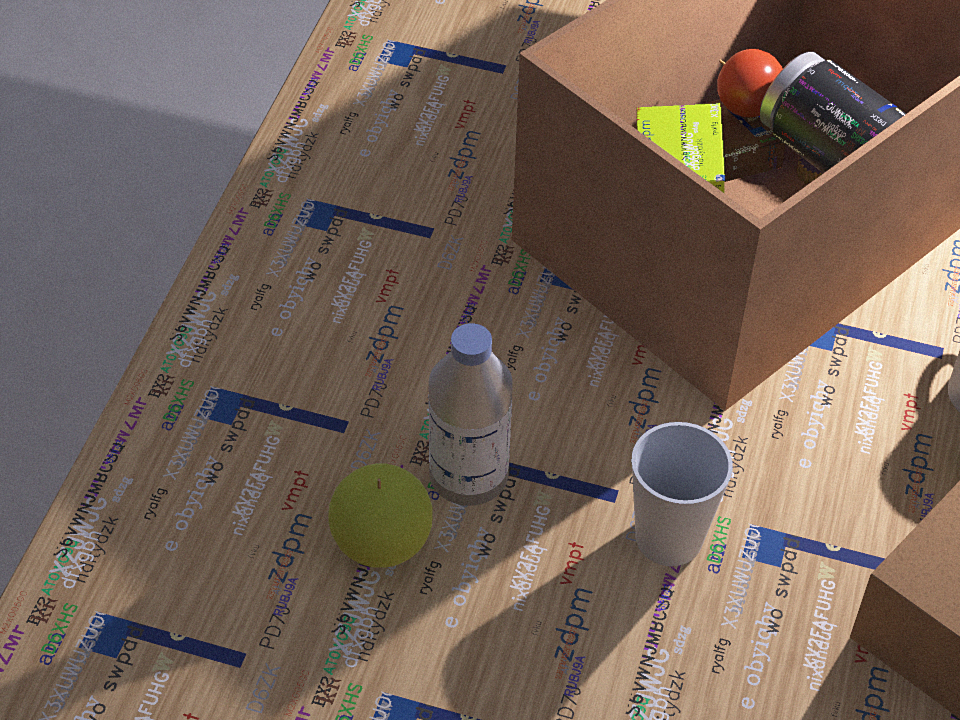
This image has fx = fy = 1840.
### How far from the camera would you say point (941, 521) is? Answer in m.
Roughly 1.36 m

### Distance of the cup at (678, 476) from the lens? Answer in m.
Roughly 1.44 m

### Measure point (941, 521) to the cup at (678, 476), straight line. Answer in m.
Roughly 0.20 m

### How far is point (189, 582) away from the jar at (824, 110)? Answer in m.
Roughly 0.65 m

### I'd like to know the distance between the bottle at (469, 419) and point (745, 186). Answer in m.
Roughly 0.45 m

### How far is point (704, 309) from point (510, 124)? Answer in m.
Roughly 0.36 m

